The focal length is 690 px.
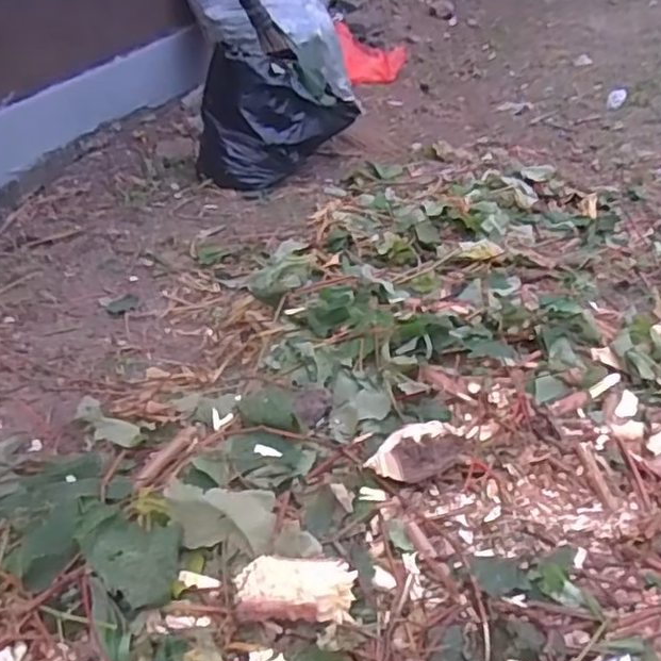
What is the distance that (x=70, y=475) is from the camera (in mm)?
919

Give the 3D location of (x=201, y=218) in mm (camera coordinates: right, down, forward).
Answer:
(-314, -272, 1699)

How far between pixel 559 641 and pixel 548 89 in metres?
2.437

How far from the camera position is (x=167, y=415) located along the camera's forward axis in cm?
104.7

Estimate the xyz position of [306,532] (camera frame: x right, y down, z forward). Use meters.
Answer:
(-0.029, 0.242, 0.818)

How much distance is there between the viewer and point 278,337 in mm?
1185

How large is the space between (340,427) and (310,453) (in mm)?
71

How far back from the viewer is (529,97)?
2.634 m

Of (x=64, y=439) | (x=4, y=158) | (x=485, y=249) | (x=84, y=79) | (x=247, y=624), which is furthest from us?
(x=84, y=79)

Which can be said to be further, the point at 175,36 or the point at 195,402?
the point at 175,36

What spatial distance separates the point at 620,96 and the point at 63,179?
2021 millimetres

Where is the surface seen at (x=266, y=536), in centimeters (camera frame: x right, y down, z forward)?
(-7.8, 25.2, 83.3)

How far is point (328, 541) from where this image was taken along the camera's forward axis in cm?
84.0

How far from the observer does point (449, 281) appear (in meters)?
1.412

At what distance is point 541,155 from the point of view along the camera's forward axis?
82.31 inches

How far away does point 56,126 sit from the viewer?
176.2cm

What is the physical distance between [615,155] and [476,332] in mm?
1266

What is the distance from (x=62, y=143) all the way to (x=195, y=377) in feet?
3.160

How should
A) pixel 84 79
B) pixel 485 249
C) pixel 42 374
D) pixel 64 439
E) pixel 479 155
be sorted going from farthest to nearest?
pixel 479 155, pixel 84 79, pixel 485 249, pixel 42 374, pixel 64 439

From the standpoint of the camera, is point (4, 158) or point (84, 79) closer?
point (4, 158)

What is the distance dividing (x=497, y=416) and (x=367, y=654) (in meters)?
0.410

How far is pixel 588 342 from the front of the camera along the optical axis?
1.221 meters

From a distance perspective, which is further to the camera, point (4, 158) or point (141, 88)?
point (141, 88)
